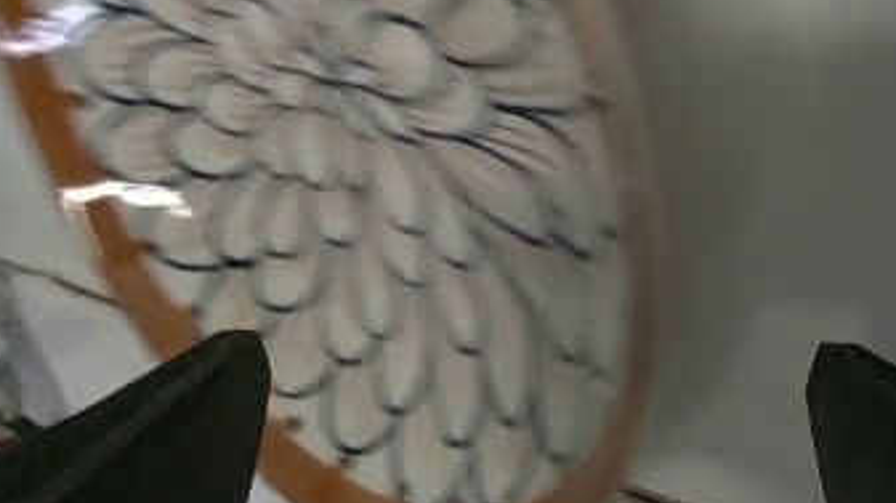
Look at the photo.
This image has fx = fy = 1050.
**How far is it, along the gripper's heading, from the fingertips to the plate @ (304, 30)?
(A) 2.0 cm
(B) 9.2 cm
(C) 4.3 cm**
(B)

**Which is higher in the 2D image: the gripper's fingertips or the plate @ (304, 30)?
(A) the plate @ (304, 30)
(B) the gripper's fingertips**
(A)

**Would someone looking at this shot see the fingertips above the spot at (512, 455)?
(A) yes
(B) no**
(A)

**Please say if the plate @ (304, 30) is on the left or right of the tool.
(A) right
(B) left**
(B)

